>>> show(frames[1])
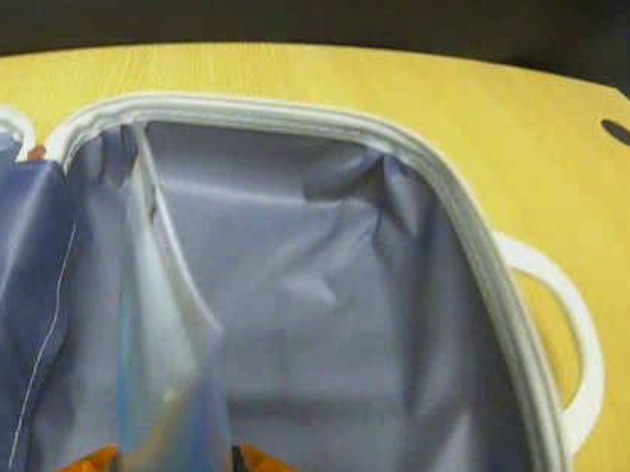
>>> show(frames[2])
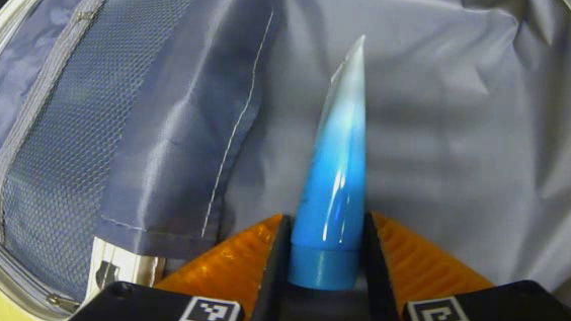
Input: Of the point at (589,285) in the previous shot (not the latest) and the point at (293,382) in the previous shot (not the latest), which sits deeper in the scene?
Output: the point at (589,285) in the previous shot (not the latest)
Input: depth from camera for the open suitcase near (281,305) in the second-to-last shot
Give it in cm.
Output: 24.0 cm
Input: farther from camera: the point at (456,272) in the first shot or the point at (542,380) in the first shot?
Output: the point at (456,272) in the first shot
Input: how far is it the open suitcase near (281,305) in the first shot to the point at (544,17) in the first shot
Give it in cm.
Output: 52.4 cm
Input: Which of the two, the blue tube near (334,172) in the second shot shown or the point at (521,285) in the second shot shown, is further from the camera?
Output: the blue tube near (334,172) in the second shot shown
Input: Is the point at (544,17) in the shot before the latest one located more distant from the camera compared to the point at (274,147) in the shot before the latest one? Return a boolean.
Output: true
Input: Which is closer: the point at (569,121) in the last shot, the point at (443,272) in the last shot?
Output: the point at (443,272) in the last shot
